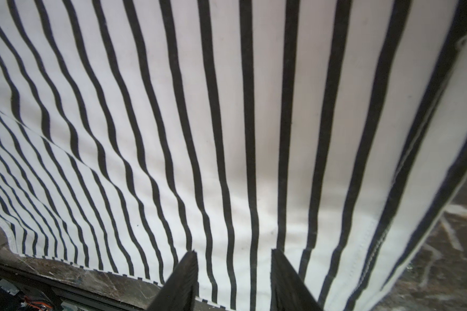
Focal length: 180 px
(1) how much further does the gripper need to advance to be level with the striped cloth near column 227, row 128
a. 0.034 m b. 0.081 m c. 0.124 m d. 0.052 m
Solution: a. 0.034 m
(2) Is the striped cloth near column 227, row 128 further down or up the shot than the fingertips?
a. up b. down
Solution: a. up
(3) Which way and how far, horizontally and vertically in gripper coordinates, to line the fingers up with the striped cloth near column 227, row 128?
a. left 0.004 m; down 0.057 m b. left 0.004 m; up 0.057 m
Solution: b. left 0.004 m; up 0.057 m
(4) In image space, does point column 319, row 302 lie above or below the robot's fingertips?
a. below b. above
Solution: a. below
